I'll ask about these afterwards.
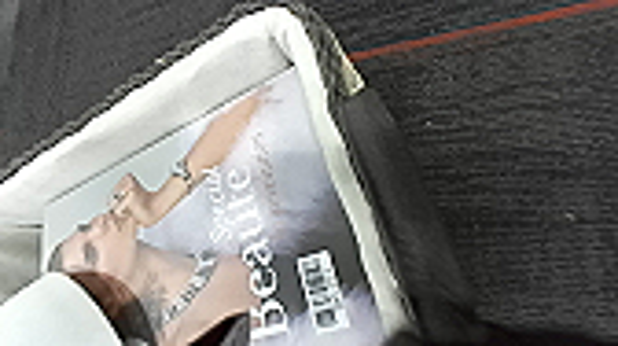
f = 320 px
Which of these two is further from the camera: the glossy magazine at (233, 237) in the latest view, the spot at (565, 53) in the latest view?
The spot at (565, 53) in the latest view
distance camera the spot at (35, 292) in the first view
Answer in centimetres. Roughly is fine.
22cm
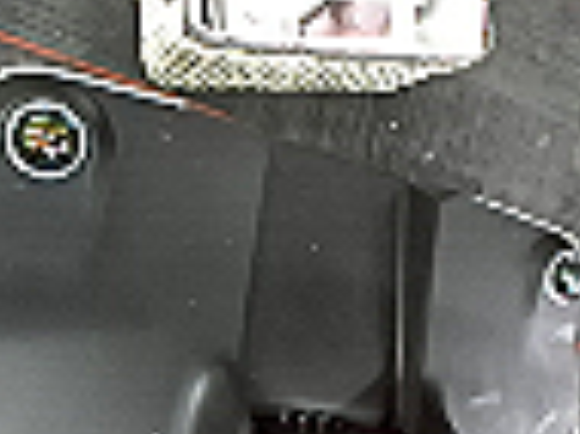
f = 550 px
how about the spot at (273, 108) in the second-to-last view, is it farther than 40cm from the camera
No
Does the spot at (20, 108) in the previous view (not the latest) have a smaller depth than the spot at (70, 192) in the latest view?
No
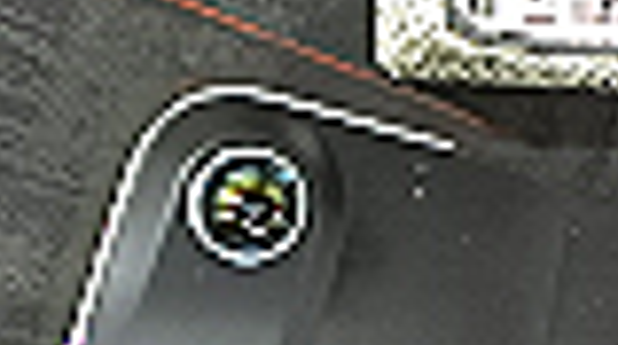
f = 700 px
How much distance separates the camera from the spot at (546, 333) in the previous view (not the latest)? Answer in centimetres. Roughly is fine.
61cm
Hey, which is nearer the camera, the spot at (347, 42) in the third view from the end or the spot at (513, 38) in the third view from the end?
The spot at (513, 38) in the third view from the end
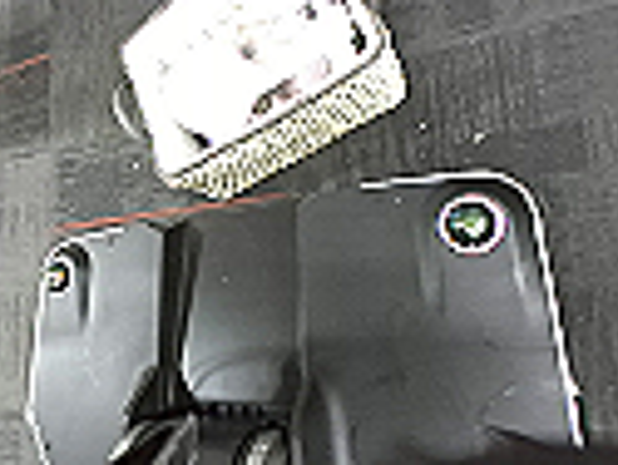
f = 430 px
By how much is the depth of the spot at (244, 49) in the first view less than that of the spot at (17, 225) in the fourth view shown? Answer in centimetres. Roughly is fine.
83cm
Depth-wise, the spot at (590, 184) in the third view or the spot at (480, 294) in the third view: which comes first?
The spot at (480, 294) in the third view
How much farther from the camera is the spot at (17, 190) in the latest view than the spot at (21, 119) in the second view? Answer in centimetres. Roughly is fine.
66cm
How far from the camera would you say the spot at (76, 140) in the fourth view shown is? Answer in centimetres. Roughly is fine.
97cm
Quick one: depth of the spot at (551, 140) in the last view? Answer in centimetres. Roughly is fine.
66cm
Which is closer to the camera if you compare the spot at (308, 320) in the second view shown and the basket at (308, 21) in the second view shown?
The spot at (308, 320) in the second view shown
